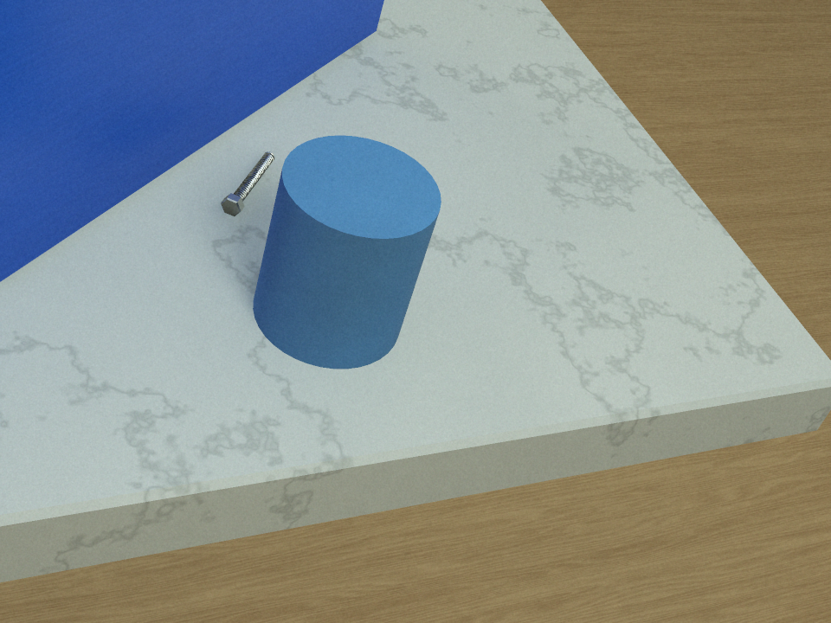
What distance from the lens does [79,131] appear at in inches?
14.36

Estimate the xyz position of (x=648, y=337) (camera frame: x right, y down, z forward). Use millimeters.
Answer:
(76, 9, 425)

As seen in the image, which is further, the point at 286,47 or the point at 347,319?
the point at 286,47

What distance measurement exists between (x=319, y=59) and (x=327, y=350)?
0.154 m

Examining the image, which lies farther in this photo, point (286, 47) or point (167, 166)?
point (286, 47)

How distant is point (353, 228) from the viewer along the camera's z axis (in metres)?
0.347

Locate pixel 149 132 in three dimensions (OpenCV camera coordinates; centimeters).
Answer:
(-8.2, -5.5, 40.0)

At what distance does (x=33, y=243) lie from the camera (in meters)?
0.374

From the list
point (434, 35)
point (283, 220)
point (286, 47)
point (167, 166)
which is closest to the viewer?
point (283, 220)

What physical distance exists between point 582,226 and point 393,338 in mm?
107

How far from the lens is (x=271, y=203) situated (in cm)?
42.7

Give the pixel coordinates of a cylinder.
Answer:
(344, 250)

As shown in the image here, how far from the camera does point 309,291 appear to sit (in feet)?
1.184

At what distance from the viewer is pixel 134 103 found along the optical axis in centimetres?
38.3

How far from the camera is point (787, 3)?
2210 mm

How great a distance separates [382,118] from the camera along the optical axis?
0.479 metres

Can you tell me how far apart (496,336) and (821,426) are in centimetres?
111.6

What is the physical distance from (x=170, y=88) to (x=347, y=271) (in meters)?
0.092
